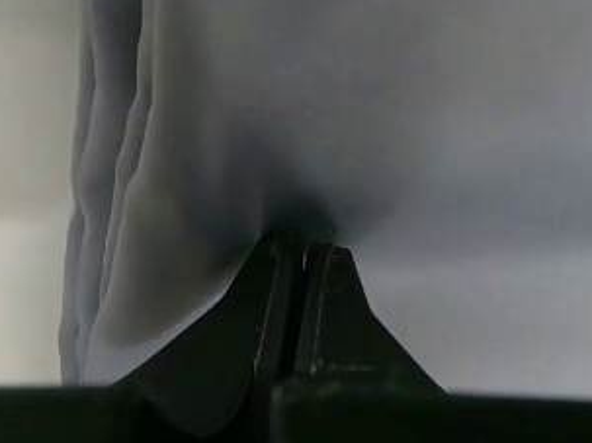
**Question:** What's the range from the camera to the spot at (325, 363)? Answer in a sentence.
**Answer:** The distance between the camera and the spot at (325, 363) comes out to 8.9 cm.

**Question:** How far off is the spot at (65, 116) from whoever took this picture? Answer in a sentence.
**Answer:** The spot at (65, 116) lies at roughly 11.5 cm from the camera.

**Question:** Now find how far the spot at (65, 116) is from the spot at (325, 363). Answer in a sentence.
**Answer:** The straight-line distance between the spot at (325, 363) and the spot at (65, 116) is 5.6 cm.

**Question:** is the spot at (565, 123) closer than 20 cm to the camera
Write 1 for yes and 0 for no.
**Answer:** 1

